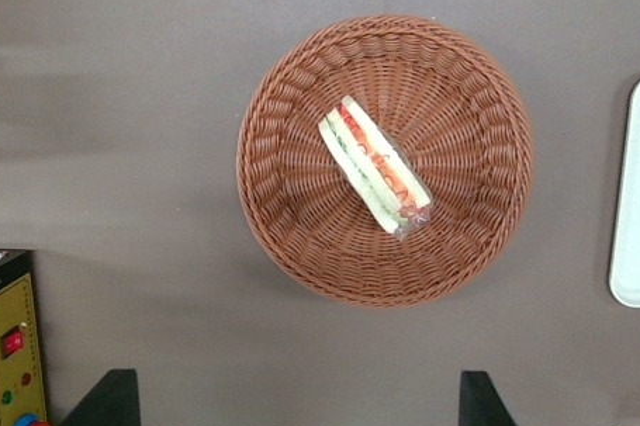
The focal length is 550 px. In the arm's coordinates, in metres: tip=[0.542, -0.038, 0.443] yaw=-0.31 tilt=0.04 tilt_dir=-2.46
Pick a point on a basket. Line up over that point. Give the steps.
Basket: pixel (422, 80)
Where the gripper would land: (338, 174)
Gap right in the picture: about 0.087 m
Gap up in the picture: about 0.096 m
Picture right, in the arm's axes = (cos(yaw), sin(yaw)) = (cos(-0.31), sin(-0.31)) = (0.952, -0.305)
Picture up, in the arm's axes = (-sin(yaw), cos(yaw)) = (0.305, 0.952)
Move = gap right * picture right + gap up * picture up = 0.087 * (0.952, -0.305) + 0.096 * (0.305, 0.952) = (0.112, 0.065) m
Goal = tip + move = (0.542, -0.038) + (0.112, 0.065) = (0.654, 0.027) m
Length of the move = sqrt(0.112^2 + 0.065^2) = 0.129 m
Lined up before moving (within 0.02 m)? 0.129 >= 0.02, so no
